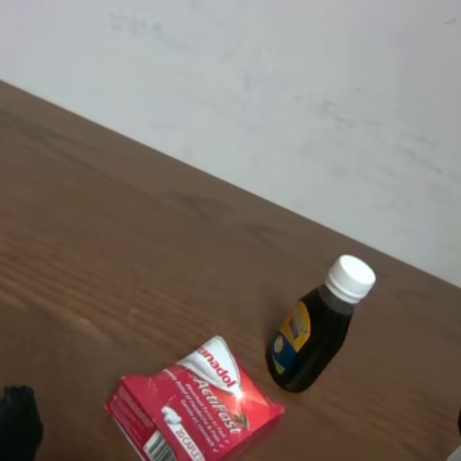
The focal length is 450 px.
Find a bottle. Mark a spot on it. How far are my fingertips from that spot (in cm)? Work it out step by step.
Where the fingertips would meet: pixel (235, 406), depth: about 9.5 cm
Bottle: pixel (310, 336), depth: about 32.2 cm
Forward = object depth - fingertip depth = 32.2 - 9.5 = 22.7 cm
Right of the fingertips: about 5.2 cm
Down from the fingertips: about 3.0 cm
Total distance = sqrt(forward^2 + right^2 + down^2) = sqrt(22.7^2 + 5.2^2 + 3.0^2) = 23.5 cm
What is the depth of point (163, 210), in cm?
48.6
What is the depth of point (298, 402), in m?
0.34
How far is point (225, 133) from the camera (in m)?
0.58
